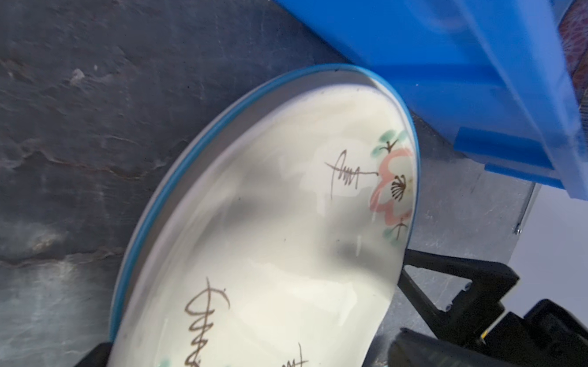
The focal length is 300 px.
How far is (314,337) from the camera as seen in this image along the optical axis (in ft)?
0.609

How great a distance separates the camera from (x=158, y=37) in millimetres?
115

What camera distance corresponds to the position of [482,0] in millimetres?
86

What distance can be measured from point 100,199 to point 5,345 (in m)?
0.066

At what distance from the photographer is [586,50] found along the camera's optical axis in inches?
8.91

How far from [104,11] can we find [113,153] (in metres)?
0.049

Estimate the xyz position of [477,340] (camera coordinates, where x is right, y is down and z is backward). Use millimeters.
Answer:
(124, 102, -227)

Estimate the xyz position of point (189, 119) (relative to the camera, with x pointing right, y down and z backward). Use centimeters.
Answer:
(-4.9, -2.8, -13.2)

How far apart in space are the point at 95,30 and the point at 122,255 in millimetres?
87

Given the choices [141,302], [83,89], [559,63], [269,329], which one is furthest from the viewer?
[269,329]

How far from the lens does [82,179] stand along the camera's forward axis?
0.351ft

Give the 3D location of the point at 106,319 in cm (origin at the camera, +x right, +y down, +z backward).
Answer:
(-8.8, 6.0, -12.7)

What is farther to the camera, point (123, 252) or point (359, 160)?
point (359, 160)

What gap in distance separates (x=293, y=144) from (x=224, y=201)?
0.038 metres

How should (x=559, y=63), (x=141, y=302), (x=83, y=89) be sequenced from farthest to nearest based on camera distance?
1. (x=559, y=63)
2. (x=83, y=89)
3. (x=141, y=302)

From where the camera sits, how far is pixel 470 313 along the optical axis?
225mm

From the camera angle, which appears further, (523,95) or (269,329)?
(269,329)

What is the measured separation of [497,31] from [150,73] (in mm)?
118

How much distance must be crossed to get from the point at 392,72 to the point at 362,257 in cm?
10.4

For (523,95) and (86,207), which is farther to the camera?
(523,95)

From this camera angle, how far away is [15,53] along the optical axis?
86mm

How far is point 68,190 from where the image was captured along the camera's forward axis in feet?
0.343

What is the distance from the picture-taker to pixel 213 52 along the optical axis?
5.22 inches
